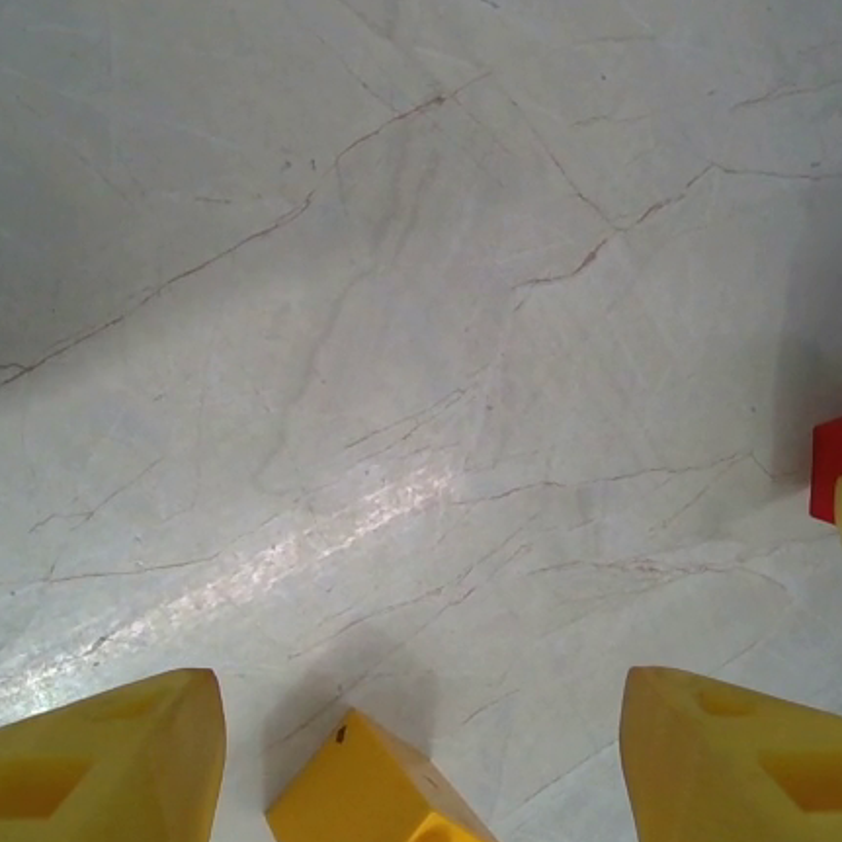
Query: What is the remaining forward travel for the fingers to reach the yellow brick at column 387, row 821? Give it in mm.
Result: 35
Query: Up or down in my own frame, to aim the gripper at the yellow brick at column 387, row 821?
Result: down
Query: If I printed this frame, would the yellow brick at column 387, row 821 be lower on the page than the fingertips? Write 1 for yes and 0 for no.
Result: 1
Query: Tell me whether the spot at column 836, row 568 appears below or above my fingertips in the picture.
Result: above
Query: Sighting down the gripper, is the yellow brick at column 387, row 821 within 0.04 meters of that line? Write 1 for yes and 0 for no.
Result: 0
